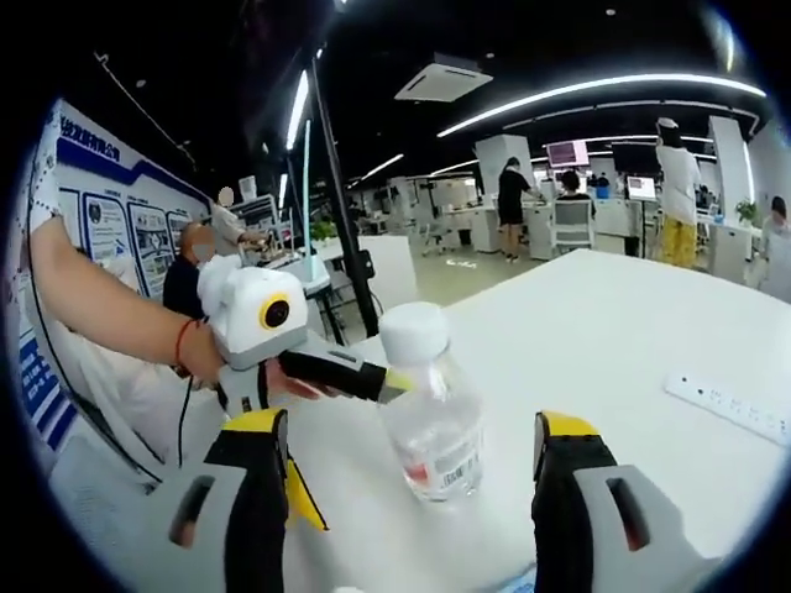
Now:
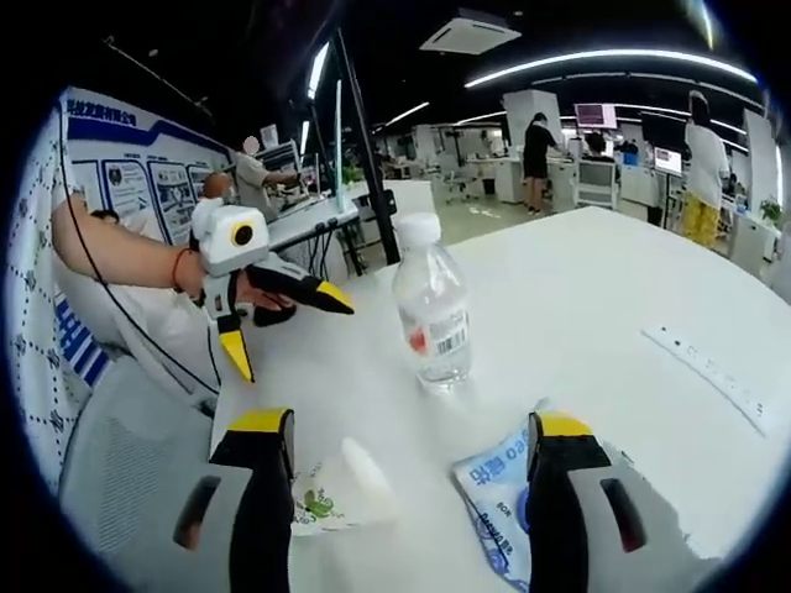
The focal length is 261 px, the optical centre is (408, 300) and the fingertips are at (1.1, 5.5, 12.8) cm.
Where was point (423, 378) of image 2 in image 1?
[423, 497]
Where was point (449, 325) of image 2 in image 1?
[460, 455]
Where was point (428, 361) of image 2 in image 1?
[431, 490]
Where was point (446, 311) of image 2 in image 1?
[457, 442]
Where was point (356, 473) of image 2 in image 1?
out of view
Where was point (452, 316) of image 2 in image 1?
[465, 444]
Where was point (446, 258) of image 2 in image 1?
[452, 367]
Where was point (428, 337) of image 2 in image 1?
[431, 472]
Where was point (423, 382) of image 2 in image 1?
[423, 500]
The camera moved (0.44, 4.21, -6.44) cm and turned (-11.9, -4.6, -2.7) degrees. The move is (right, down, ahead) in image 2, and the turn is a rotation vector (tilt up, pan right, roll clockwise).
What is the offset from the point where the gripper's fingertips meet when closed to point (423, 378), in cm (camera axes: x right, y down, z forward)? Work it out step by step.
In image 1: (423, 497)
Lens distortion: too large to triangulate
Estimated depth ≈ 25.6 cm
Right of the camera ≈ 1.5 cm
Down from the camera ≈ 8.0 cm
Offset = (right, down, depth) - fingertips = (1.5, 8.0, 25.6) - (1.1, 5.5, 12.8) = (0.4, 2.5, 12.8) cm
If I closed now, would that point be between the fingertips? no
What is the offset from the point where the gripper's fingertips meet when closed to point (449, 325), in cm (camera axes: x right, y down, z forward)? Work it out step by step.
In image 1: (460, 455)
Lens distortion: too large to triangulate
Estimated depth ≈ 20.6 cm
Right of the camera = (x - centre x) * depth / focal length = (449 - 408) * 20.6 / 261 = 3.2 cm
Down from the camera = (y - centre y) * depth / focal length = (325 - 300) * 20.6 / 261 = 2.0 cm
Offset = (right, down, depth) - fingertips = (3.2, 2.0, 20.6) - (1.1, 5.5, 12.8) = (2.1, -3.5, 7.8) cm
If I closed now, would that point be between the fingertips? no
